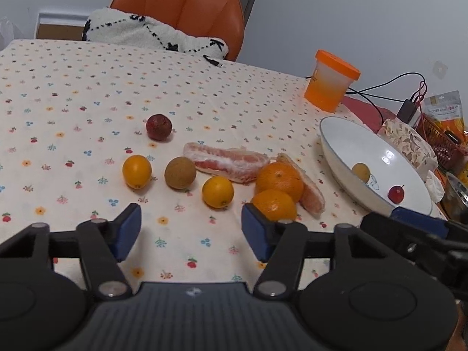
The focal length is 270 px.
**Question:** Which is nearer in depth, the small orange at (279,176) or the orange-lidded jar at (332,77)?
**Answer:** The small orange

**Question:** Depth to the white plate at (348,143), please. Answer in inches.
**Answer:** 14.4 inches

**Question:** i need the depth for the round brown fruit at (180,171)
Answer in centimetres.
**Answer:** 21.2 centimetres

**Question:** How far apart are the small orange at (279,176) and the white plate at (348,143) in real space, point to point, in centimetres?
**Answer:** 22.4 centimetres

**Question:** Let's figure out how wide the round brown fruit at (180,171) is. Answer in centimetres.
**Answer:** 2.5 centimetres

